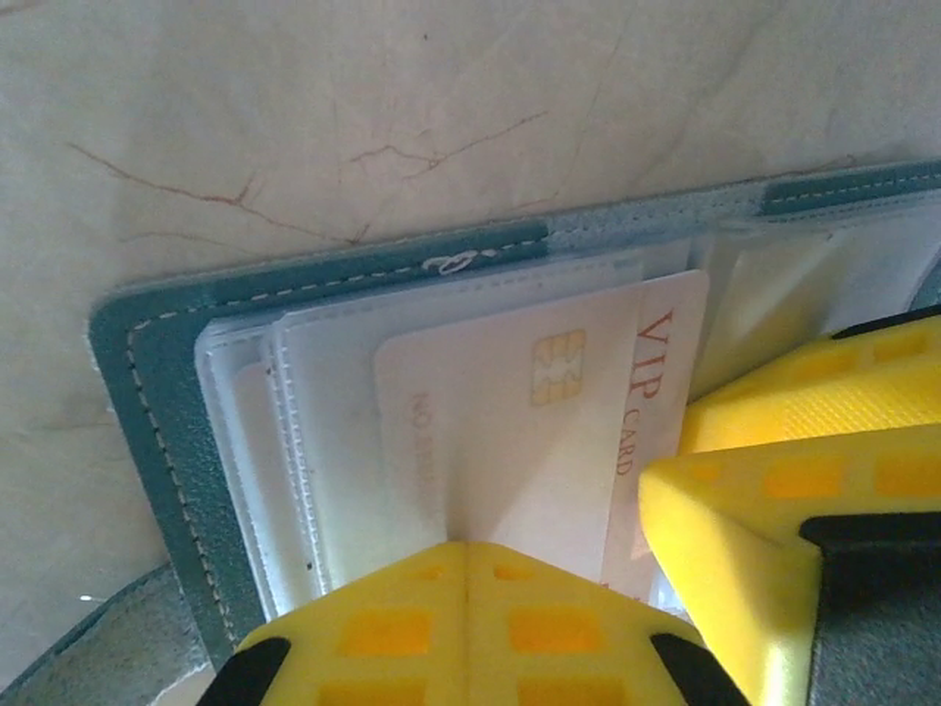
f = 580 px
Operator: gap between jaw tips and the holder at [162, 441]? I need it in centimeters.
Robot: 5 centimeters
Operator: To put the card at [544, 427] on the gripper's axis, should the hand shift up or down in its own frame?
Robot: Up
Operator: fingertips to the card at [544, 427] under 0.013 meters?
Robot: No
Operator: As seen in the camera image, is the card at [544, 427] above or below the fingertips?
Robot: Above
